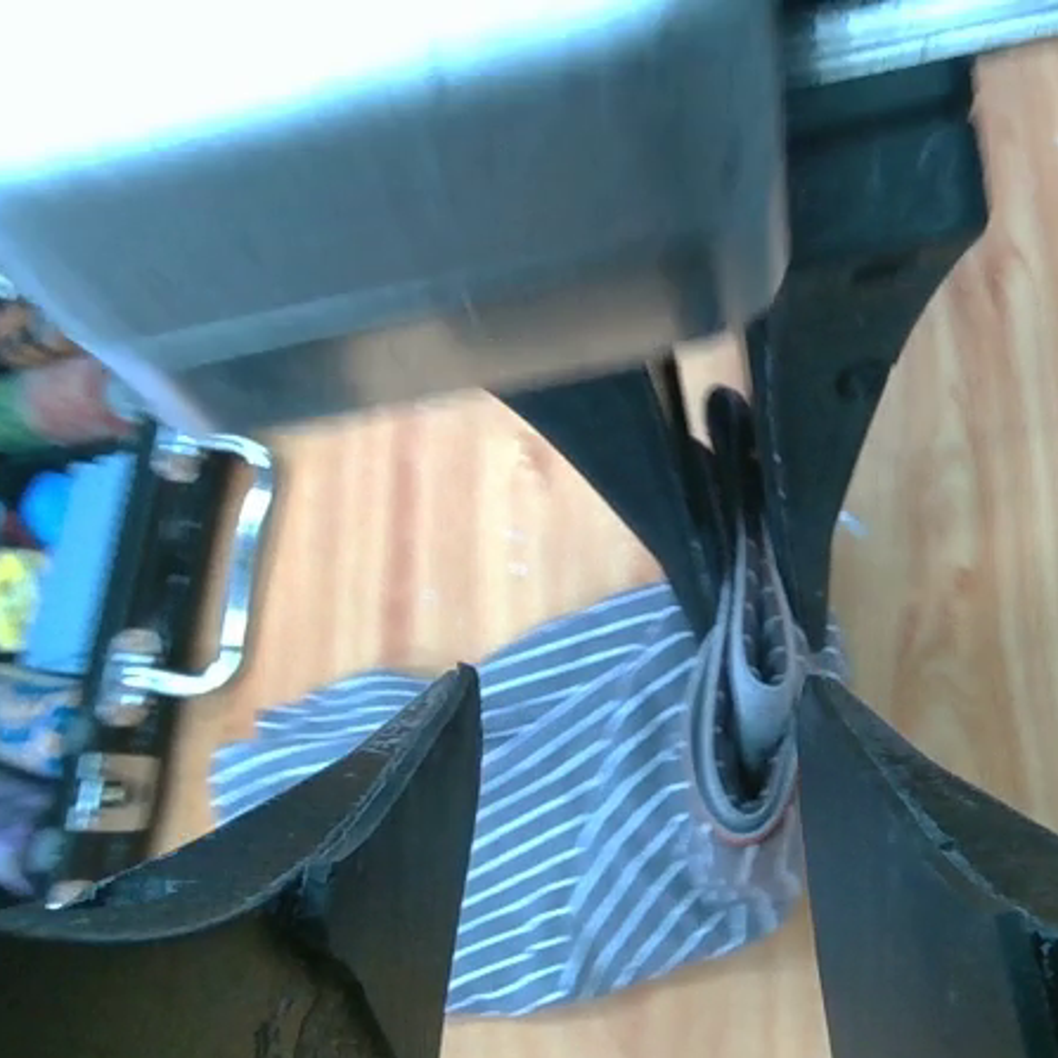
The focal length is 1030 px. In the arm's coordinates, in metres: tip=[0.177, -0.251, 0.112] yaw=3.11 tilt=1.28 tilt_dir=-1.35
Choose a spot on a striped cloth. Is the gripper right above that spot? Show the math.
Striped cloth: at (621, 888)
Going straight down, the gripper lands at: (754, 723)
Gap right in the image ≈ -0.077 m
Gap up in the image ≈ -0.026 m
Image right, in the arm's axes = (cos(yaw), sin(yaw)) = (cos(3.11), sin(3.11)) = (-1.000, 0.032)
Image up, in the arm's axes = (-sin(yaw), cos(yaw)) = (-0.032, -1.000)
Move = gap right * image right + gap up * image up = -0.077 * (-1.000, 0.032) + (-0.026) * (-0.032, -1.000) = (0.078, 0.024) m
Goal = tip + move = (0.177, -0.251) + (0.078, 0.024) = (0.255, -0.227) m
Distance to move = sqrt(0.078^2 + 0.024^2) = 0.082 m
Lined up (within 0.02 m)? 0.082 >= 0.02, so no
